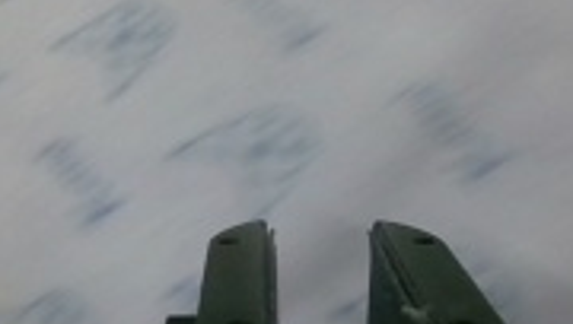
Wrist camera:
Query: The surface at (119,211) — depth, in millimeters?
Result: Depth: 164 mm.
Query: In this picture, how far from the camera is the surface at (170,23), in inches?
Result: 7.6 in.
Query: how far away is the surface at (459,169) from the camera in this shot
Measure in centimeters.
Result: It's roughly 15.4 cm from the lens.
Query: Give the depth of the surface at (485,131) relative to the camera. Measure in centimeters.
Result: Approximately 15.8 cm.
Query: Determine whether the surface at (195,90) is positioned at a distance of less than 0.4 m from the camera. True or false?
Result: true
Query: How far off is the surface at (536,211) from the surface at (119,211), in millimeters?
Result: About 94 mm, straight-line.
